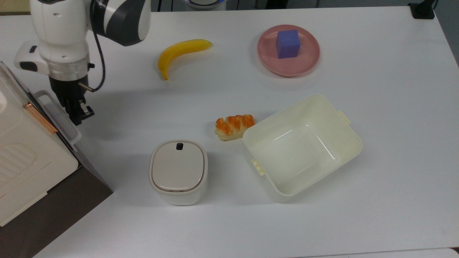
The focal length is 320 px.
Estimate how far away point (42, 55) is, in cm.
58.1
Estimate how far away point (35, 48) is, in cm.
61.0
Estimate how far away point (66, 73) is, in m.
0.605
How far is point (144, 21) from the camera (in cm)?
60.9
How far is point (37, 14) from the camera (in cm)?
51.2
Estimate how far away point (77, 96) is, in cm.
67.2
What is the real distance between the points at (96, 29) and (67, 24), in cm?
8.6
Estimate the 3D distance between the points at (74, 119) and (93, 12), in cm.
28.5
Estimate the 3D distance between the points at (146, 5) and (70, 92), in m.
0.235
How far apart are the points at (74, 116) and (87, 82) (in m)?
0.111
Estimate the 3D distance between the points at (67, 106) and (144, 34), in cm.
26.4
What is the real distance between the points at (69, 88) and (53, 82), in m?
0.031
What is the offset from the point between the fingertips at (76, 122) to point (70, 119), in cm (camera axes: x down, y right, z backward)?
-0.6, -0.5, 1.7
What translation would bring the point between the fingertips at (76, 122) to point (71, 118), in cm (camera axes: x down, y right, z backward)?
-1.0, -0.1, 2.2
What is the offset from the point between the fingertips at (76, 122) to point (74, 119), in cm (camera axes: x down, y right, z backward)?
-0.6, 0.7, 2.5
